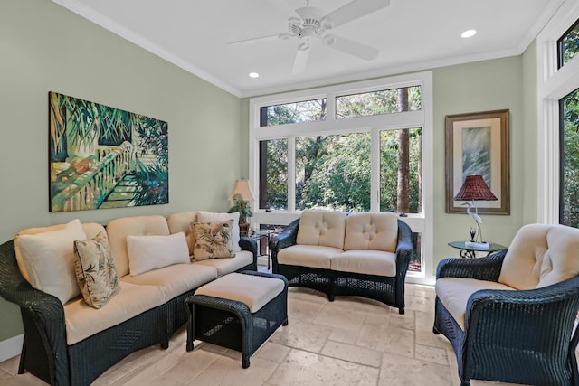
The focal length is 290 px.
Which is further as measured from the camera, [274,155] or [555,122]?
[274,155]

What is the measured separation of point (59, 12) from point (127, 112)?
0.94 meters

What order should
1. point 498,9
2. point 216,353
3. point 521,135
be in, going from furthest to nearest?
point 521,135, point 498,9, point 216,353

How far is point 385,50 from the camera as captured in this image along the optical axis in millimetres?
3412

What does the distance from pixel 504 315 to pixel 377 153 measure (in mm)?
2736

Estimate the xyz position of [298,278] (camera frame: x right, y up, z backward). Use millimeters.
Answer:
(114, -1028, -3428)

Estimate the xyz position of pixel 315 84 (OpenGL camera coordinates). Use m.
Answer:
(0.40, 1.68, -4.42)

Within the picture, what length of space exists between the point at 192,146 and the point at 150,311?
234 centimetres

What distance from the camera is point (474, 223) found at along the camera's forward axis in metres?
3.58

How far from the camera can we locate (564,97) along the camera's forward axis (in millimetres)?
2766

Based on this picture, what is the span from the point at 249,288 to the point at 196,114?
8.92 ft

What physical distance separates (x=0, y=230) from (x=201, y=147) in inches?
91.8

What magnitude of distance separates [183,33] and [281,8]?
1524mm

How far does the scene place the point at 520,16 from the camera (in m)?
2.74

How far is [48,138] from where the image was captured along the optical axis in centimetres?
238

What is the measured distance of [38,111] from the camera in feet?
7.65

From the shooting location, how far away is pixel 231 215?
3701 mm

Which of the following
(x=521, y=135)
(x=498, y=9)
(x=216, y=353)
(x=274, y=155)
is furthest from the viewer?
(x=274, y=155)

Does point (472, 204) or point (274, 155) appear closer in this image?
point (472, 204)

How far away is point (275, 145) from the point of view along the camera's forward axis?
4.88 metres

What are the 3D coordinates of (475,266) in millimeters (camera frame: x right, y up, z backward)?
(1551, -611, -2391)

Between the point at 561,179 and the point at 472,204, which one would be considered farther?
the point at 472,204

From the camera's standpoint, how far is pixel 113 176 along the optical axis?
2.88m
